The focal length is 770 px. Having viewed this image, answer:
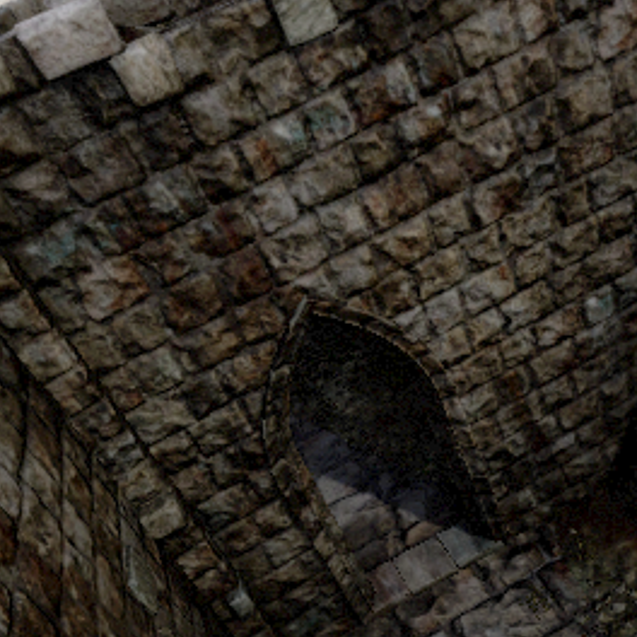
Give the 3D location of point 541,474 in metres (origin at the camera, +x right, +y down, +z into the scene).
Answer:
(2.75, 1.91, 8.99)

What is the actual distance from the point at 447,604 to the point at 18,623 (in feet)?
19.3

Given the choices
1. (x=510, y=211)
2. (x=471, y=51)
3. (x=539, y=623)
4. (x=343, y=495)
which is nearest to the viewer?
(x=471, y=51)

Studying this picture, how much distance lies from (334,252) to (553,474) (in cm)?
410

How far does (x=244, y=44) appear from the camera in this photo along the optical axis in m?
6.49

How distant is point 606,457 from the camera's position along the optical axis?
9.15m

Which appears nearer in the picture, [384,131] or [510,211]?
[384,131]

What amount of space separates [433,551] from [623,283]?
13.4 ft

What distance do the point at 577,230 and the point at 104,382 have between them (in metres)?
4.75

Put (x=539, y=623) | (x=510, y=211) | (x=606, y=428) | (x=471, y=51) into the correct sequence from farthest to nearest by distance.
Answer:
(x=606, y=428), (x=539, y=623), (x=510, y=211), (x=471, y=51)

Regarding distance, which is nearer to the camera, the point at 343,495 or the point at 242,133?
the point at 242,133

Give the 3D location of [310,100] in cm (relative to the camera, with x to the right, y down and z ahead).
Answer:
(0, -168, 674)

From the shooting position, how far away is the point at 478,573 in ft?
29.7

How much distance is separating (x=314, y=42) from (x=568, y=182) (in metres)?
2.70

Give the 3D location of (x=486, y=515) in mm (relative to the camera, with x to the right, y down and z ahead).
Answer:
(2066, 2410, 8983)

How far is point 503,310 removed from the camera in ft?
26.0

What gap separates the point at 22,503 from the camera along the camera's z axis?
16.9 ft

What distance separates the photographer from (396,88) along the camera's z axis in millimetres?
6871

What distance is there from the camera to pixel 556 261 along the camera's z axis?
7855 mm

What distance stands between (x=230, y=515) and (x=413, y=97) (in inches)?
172

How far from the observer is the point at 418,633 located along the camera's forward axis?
28.4 feet

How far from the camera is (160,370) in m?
7.24
